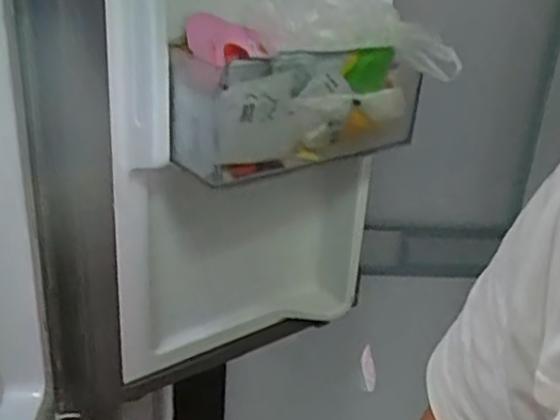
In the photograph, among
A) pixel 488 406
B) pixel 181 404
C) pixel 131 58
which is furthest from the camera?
pixel 181 404

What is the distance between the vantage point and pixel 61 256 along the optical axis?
0.633m

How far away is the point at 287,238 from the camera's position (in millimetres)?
791

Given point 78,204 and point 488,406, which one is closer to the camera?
point 488,406

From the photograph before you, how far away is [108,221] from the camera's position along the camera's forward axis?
63.0 cm

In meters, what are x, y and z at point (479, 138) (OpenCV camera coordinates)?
(0.254, -0.092, 0.875)

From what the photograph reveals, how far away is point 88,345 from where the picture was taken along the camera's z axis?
714mm

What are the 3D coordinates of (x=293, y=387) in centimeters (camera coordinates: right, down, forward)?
(2.6, 33.5, 130.3)

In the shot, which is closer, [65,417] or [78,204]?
[78,204]

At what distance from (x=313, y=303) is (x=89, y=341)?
0.841 feet

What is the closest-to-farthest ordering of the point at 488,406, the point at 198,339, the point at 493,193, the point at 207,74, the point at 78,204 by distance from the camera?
the point at 488,406 → the point at 207,74 → the point at 78,204 → the point at 198,339 → the point at 493,193

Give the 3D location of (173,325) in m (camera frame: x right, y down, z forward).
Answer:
(-0.114, 0.123, 0.739)

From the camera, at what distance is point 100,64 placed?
57.9 cm

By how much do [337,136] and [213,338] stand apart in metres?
0.276

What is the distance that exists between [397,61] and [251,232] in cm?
25.5

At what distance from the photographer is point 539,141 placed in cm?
93.9

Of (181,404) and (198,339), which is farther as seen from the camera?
(181,404)

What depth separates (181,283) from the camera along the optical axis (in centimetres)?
72.5

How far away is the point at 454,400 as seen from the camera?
1.061 ft

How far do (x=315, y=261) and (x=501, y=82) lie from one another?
0.317 metres

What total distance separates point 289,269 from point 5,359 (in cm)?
31.5

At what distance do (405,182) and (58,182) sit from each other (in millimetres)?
467

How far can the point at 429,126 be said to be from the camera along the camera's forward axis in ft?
2.680
